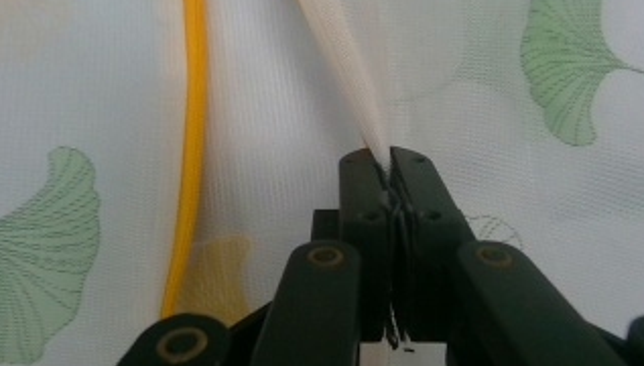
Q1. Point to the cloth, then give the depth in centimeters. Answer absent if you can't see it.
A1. (340,47), 10.8 cm

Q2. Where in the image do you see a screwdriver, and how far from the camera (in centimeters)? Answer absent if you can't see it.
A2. absent

